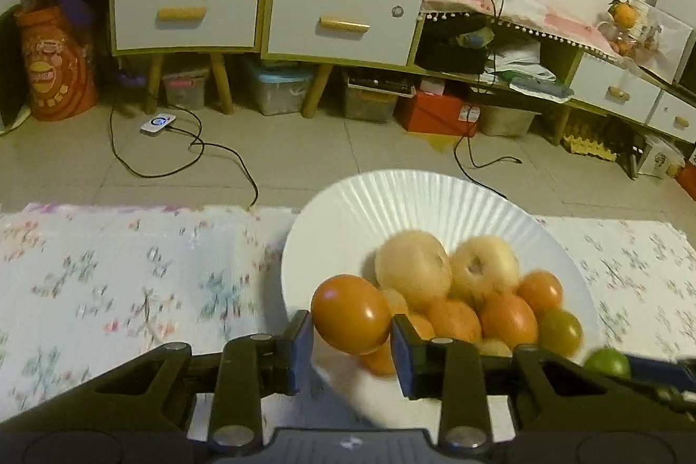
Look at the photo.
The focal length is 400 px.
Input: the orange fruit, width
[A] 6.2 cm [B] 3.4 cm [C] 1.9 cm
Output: [B] 3.4 cm
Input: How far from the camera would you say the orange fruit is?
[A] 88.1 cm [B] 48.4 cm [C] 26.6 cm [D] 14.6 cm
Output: [D] 14.6 cm
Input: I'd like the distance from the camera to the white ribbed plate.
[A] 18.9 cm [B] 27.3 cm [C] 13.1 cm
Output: [B] 27.3 cm
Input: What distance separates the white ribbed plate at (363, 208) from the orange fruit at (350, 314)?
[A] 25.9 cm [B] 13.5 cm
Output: [B] 13.5 cm
